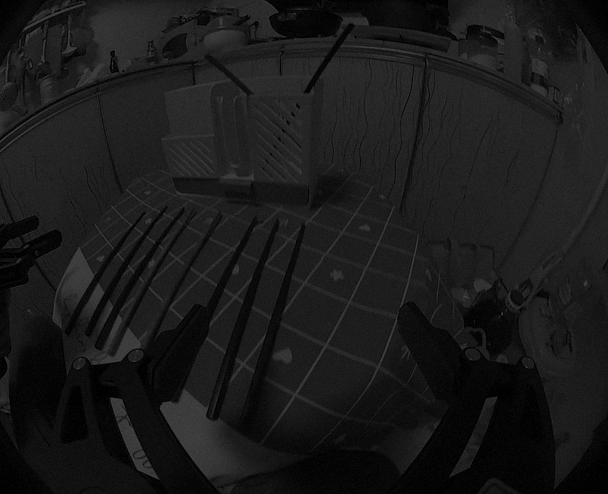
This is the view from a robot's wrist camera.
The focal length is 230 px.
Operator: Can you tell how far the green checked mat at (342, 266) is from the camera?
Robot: 0.250 m
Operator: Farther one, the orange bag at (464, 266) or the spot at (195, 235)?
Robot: the orange bag at (464, 266)
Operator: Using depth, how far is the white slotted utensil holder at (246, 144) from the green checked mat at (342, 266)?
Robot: 0.198 m
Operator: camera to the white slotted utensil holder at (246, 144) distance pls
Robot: 0.285 m
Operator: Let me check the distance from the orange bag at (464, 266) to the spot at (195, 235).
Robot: 0.649 m
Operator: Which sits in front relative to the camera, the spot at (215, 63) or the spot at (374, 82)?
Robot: the spot at (215, 63)
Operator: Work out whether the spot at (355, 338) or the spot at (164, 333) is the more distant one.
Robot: the spot at (355, 338)
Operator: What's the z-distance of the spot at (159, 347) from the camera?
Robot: 0.070 m
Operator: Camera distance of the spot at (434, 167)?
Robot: 0.565 m
